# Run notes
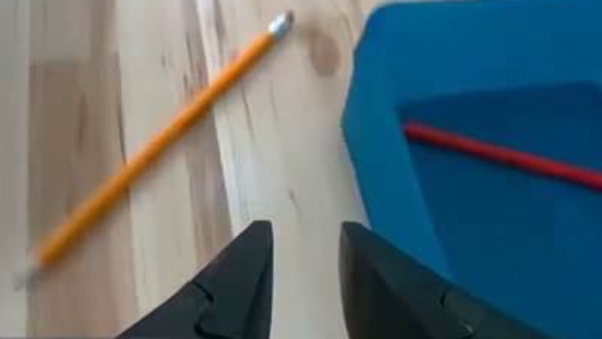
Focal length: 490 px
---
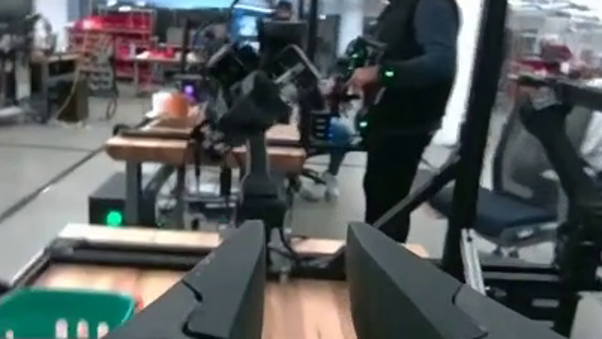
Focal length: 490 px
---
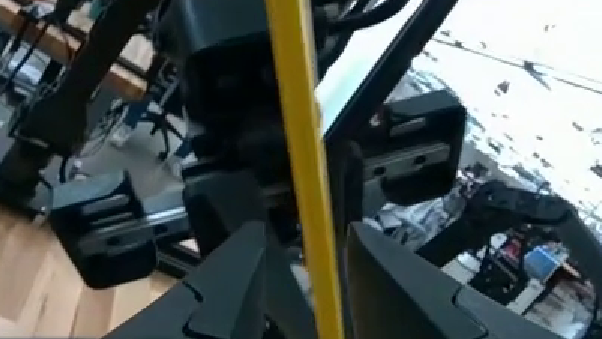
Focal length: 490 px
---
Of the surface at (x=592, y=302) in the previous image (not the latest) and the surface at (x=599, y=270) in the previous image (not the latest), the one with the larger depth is the surface at (x=592, y=302) in the previous image (not the latest).
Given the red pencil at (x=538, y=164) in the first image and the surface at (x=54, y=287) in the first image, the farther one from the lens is the red pencil at (x=538, y=164) in the first image.
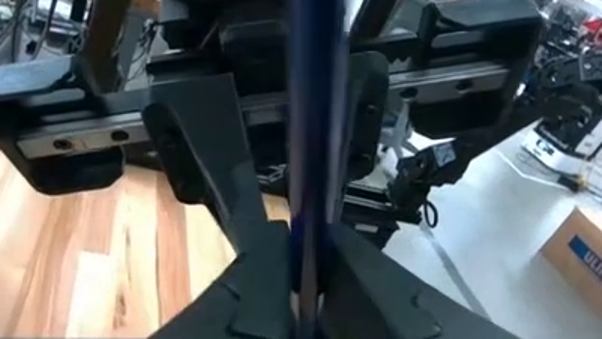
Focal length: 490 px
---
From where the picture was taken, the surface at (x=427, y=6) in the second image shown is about 1.93 m away.
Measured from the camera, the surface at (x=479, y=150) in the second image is 0.83 m away.
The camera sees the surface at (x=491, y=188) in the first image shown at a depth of 0.26 m.
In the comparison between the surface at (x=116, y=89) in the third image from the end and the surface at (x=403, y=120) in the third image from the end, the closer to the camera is the surface at (x=403, y=120) in the third image from the end.
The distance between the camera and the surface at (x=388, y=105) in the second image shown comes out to 1.99 m.
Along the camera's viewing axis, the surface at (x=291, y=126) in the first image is 0.25 m out.
